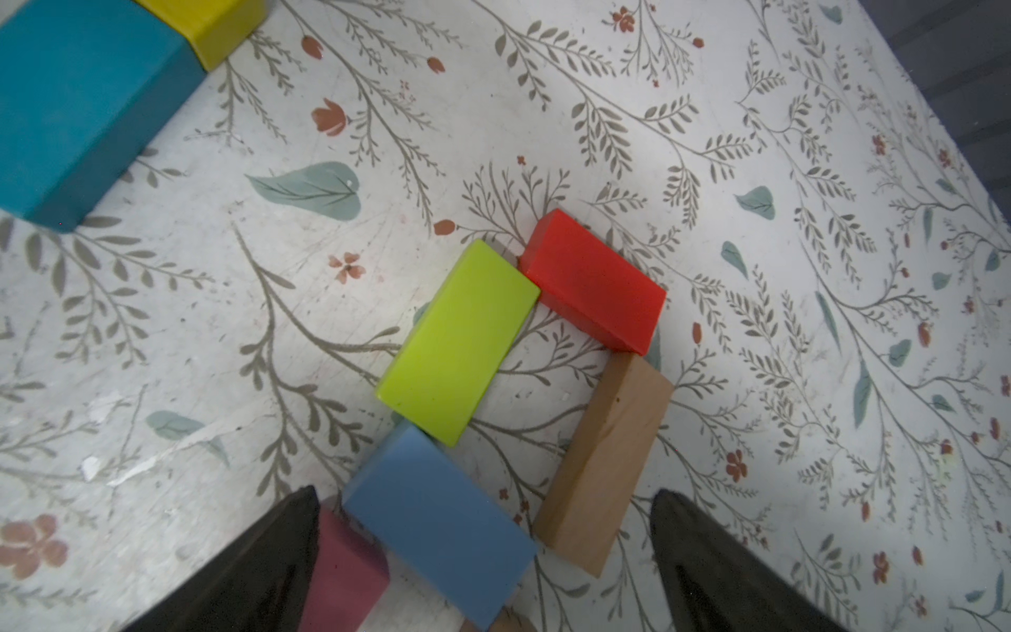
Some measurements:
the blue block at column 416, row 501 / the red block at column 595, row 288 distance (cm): 9.4
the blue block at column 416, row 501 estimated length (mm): 62
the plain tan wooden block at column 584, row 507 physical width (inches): 1.1
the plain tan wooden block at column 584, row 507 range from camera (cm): 12.8
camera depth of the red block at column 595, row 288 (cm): 13.8
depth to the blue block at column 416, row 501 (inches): 4.3
